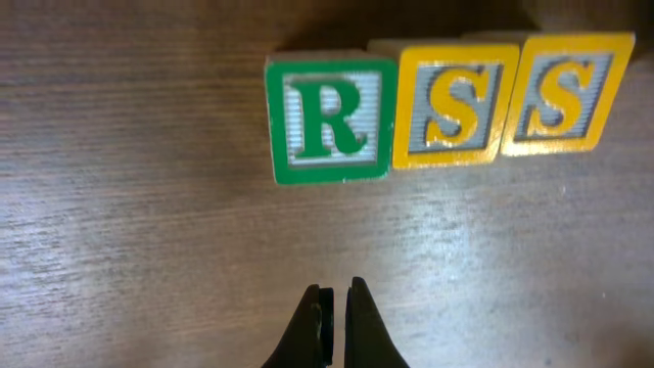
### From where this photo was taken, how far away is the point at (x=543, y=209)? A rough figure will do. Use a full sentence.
In camera coordinates, the point at (x=543, y=209) has a depth of 14 cm.

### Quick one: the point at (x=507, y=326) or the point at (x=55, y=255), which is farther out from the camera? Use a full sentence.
Comparing how far the point at (x=55, y=255) and the point at (x=507, y=326) are from the camera, the farther is the point at (x=507, y=326).

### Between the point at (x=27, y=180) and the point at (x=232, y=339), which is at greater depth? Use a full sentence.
Given the point at (x=27, y=180) and the point at (x=232, y=339), the farther one from the lens is the point at (x=232, y=339).

